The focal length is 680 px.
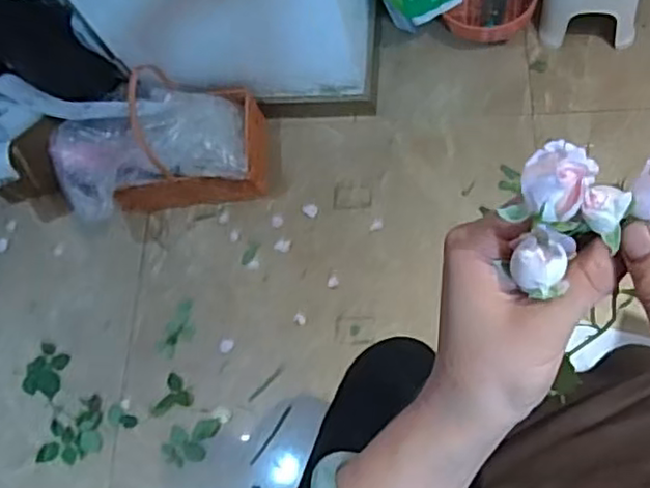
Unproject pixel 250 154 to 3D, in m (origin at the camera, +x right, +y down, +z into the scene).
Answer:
(-0.127, -0.171, 1.357)

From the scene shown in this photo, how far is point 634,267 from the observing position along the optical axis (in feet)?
0.78

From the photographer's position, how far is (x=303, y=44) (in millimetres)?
1301

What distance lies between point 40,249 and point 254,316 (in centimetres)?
44.3

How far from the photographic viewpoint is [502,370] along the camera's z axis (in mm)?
264

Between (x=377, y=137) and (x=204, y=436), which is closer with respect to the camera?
(x=204, y=436)

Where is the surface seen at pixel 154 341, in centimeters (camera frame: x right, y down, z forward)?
(-29.1, 17.6, 135.4)

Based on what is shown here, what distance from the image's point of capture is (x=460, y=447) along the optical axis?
0.943 ft

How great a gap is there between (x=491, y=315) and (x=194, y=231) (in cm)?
119.6

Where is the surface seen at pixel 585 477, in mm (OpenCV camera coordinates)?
(195, 175, 487)

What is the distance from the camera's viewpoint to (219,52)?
132.9 centimetres

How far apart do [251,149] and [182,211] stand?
19.6cm

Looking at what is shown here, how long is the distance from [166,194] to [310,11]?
0.43m

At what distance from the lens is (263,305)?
1336 millimetres

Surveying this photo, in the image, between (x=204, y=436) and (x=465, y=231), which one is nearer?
(x=465, y=231)

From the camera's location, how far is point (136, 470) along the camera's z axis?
4.195ft

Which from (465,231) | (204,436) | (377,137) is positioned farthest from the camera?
(377,137)

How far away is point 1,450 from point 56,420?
9.9 cm

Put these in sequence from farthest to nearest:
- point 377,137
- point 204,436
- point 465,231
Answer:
point 377,137, point 204,436, point 465,231

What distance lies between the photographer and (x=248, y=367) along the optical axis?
129.5 centimetres

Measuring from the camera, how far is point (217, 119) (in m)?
1.31

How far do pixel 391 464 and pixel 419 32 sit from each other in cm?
132.3

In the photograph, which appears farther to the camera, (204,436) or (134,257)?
(134,257)
